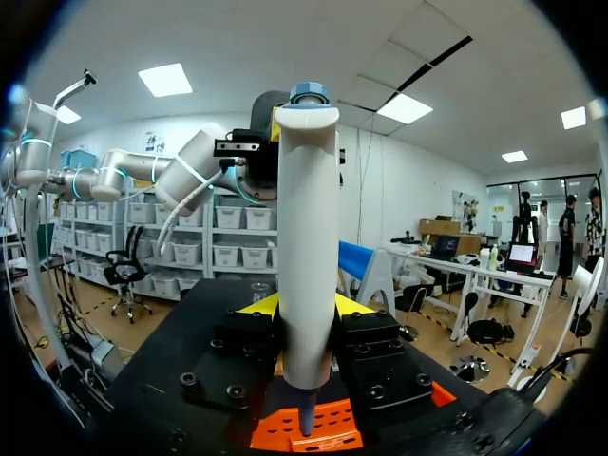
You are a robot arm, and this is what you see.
### please estimate depth for the pipette @ (307, 237)
(in metres)
0.07 meters

### Depth check: is pixel (231, 269) in front of pixel (359, 212) from the camera's point of view?
yes

### Is pixel (270, 211) out past 4 meters from the camera?
no

### Pixel (163, 148) — depth? (in metres)
2.25 meters

